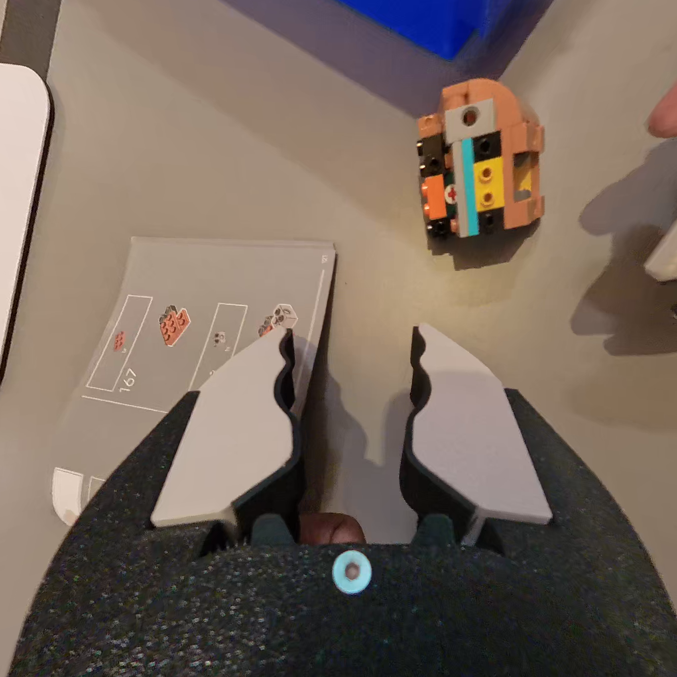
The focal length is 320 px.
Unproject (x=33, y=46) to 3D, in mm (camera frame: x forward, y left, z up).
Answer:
(231, 198, 189)

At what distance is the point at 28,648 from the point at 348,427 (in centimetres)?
12.9

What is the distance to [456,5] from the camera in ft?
0.41

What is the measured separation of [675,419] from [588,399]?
33 millimetres

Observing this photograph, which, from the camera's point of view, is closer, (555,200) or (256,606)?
(256,606)

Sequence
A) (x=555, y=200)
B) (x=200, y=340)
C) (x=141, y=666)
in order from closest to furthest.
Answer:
(x=141, y=666) → (x=555, y=200) → (x=200, y=340)

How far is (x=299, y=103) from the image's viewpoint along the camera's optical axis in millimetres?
179

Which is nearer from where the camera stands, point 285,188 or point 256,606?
point 256,606

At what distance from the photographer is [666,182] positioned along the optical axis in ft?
0.43

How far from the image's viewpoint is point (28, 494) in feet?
0.73

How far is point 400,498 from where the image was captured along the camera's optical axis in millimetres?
156

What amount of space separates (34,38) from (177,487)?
1.062 feet

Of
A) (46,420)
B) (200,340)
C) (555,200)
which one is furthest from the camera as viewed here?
(46,420)

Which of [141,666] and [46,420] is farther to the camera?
[46,420]

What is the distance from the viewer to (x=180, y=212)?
0.20m

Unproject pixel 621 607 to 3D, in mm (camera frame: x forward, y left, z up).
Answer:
(45, -43, -41)

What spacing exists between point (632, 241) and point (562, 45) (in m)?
0.09

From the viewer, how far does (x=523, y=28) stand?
0.488ft

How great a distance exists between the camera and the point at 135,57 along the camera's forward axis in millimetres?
209

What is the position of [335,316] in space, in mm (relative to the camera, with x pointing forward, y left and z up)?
(169, 1, 11)

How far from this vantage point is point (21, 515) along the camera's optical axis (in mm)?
224

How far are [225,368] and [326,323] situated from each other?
0.249ft

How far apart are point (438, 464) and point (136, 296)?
191 mm
